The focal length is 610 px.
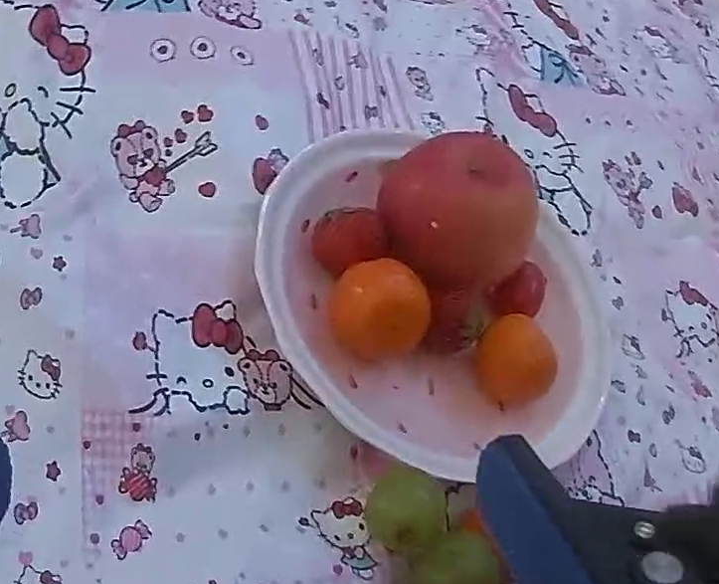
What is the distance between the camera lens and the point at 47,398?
0.205 m

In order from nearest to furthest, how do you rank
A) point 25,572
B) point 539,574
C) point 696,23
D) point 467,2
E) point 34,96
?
1. point 539,574
2. point 25,572
3. point 34,96
4. point 467,2
5. point 696,23

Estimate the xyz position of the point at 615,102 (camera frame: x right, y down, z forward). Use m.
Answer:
(0.221, -0.153, 0.470)

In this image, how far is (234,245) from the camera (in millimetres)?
273

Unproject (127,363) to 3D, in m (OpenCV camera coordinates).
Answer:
(-0.088, 0.028, 0.223)

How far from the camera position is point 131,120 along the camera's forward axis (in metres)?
0.282

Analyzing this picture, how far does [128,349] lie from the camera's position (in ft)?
0.740

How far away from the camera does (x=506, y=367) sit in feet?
0.922

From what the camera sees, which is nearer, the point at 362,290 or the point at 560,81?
the point at 362,290

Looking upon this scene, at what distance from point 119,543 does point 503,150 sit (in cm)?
24.5

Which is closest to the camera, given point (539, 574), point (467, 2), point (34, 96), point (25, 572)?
point (539, 574)

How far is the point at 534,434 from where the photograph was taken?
28.3 centimetres

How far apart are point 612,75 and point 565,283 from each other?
10.38 inches

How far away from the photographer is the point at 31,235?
223 mm

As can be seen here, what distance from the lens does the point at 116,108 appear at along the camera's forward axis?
0.280m

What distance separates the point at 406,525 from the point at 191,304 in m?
0.127

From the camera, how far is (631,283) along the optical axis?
0.375 metres

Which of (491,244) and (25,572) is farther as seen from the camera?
(491,244)

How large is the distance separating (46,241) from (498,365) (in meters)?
0.208

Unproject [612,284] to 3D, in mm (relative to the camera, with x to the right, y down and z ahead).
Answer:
(162, -4, 368)

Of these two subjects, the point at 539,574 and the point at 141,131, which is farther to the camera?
the point at 141,131

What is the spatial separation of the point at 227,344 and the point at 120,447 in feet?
0.213

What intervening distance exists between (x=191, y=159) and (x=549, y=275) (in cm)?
21.0
